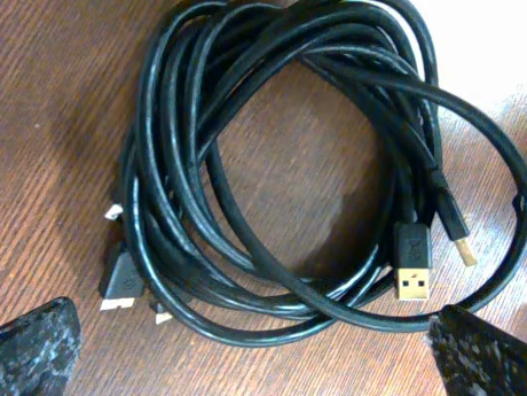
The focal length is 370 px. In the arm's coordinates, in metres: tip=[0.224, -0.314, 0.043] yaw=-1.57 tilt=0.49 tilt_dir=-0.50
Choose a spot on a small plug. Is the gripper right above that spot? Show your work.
Small plug: pixel (122, 281)
Where the gripper would land: (234, 282)
Error right in the picture ≈ -0.038 m
Error up in the picture ≈ 0.000 m
Picture right, in the arm's axes = (cos(yaw), sin(yaw)) = (cos(-1.57), sin(-1.57)) = (0.001, -1.000)
Picture up, in the arm's axes = (-sin(yaw), cos(yaw)) = (1.000, 0.001)
Move = error right × picture right + error up × picture up = -0.038 × (0.001, -1.000) + 0.000 × (1.000, 0.001) = (0.000, 0.038) m
Goal = tip + move = (0.224, -0.314) + (0.000, 0.038) = (0.224, -0.276) m
Distance to move = √(0.000² + 0.038²) = 0.038 m
Lined up (within 0.02 m)? 0.038 ≥ 0.02, so no
